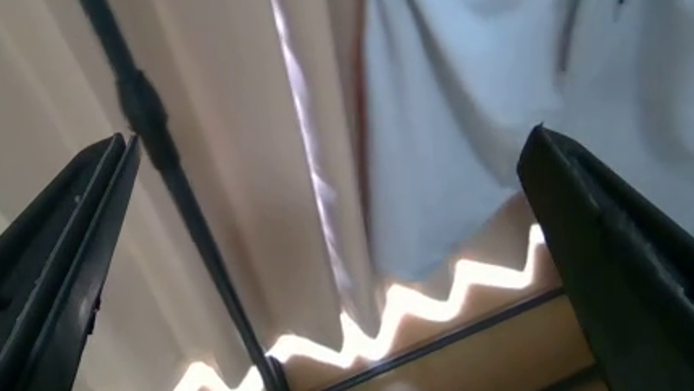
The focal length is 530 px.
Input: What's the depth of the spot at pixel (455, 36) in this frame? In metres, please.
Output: 0.619 m
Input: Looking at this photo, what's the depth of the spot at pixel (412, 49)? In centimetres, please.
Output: 65.8 cm
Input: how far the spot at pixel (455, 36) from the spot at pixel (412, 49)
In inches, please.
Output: 2.4 in
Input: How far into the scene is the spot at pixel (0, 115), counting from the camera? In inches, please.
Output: 22.5 in
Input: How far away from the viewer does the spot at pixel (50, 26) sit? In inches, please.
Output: 21.2 in
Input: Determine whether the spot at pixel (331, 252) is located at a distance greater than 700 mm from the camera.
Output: yes
